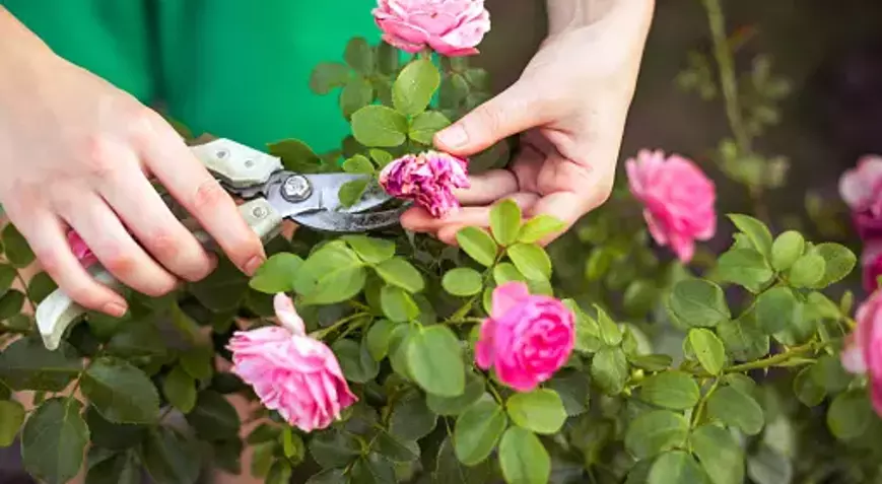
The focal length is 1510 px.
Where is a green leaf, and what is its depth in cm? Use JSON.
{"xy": [121, 392], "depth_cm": 82.0}
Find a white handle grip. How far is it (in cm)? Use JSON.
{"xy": [73, 312], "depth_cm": 75.8}
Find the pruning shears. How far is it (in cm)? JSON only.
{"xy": [257, 212], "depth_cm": 77.5}
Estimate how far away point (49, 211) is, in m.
0.743
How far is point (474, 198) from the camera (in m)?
0.830
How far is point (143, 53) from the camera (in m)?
1.010
